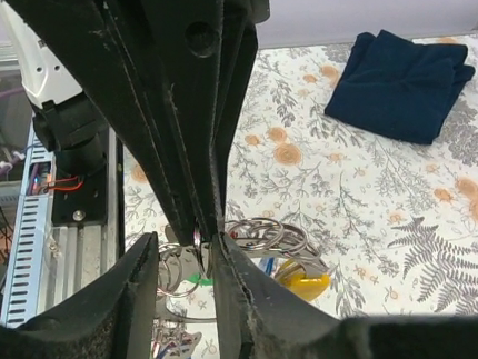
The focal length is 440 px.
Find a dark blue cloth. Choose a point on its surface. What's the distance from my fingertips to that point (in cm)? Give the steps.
Where the fingertips would meet: at (186, 240), depth ≈ 14.9 cm
Dark blue cloth: at (398, 89), depth ≈ 64.5 cm
Forward = object depth − fingertip depth = 64.5 − 14.9 = 49.6 cm
Right of the fingertips ≈ 31.4 cm
Down from the fingertips ≈ -16.3 cm
Straight-line distance = √(forward² + right² + down²) = √(49.6² + 31.4² + (-16.3)²) = 60.9 cm
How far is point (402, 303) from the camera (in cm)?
48.5
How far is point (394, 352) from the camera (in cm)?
3.3
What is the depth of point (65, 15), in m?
0.099
